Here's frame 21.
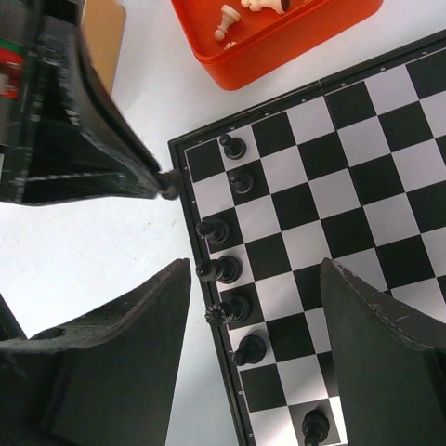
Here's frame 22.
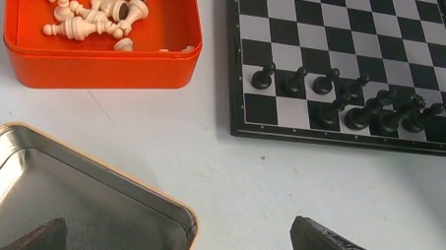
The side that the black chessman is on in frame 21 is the right.
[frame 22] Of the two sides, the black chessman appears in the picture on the right.
